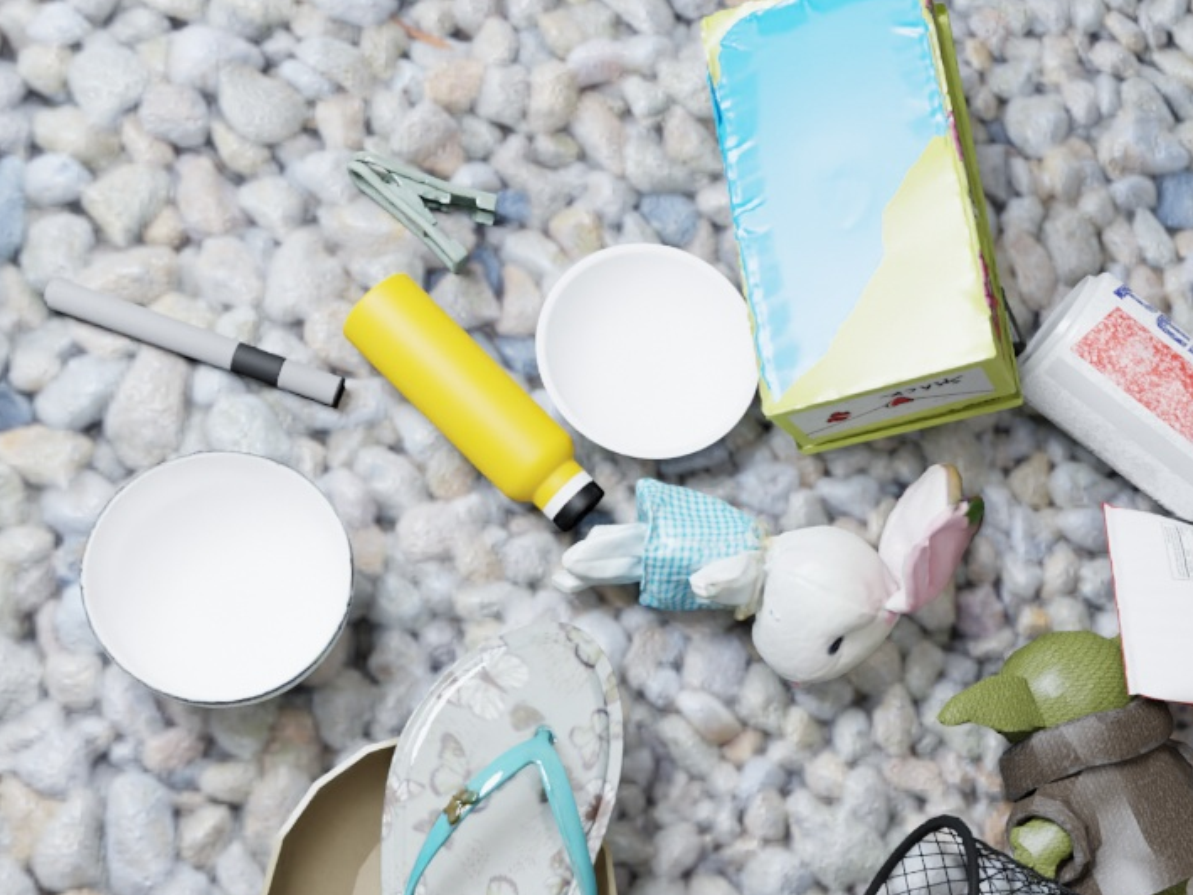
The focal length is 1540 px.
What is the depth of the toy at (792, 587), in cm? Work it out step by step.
Edge pixels: (555, 579), (964, 554)
Physical size ≈ 19.7 cm
Size in pixels = √((964 − 555)² + (579 − 554)²) = 410 px
Depth = focal length × physical size ÷ size in pixels = 1540 × 19.7 ÷ 410 = 74.0 cm
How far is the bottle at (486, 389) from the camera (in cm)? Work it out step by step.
Edge pixels: (364, 295), (588, 516)
Physical size ≈ 15.2 cm
Size in pixels = √((588 − 364)² + (516 − 295)²) = 315 px
Depth = focal length × physical size ÷ size in pixels = 1540 × 15.2 ÷ 315 = 74.3 cm
